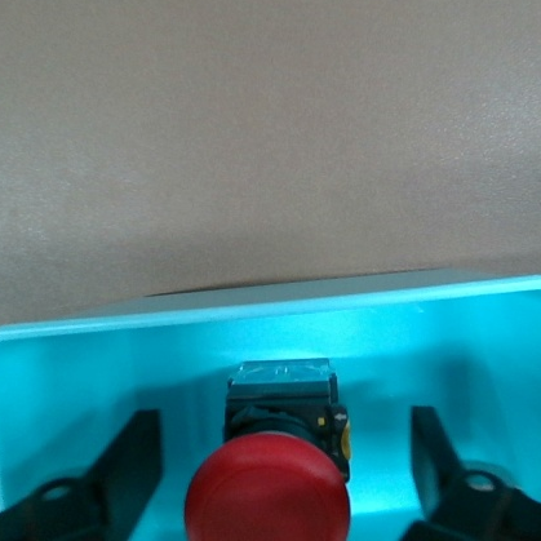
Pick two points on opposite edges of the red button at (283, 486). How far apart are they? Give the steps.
True span ≈ 3.4 cm
Edges: (190, 486), (345, 486)
Span in the image = 345 - 190 = 155 px
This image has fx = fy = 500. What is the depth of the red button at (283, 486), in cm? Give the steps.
Distance = focal length · true span / span in the image = 500 · 3.4 / 155 = 11.0 cm
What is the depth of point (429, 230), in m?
0.185
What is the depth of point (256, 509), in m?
0.107
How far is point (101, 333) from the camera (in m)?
0.166
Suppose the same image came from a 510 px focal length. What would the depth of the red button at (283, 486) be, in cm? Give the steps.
Distance = focal length · true span / span in the image = 510 · 3.4 / 155 = 11.2 cm
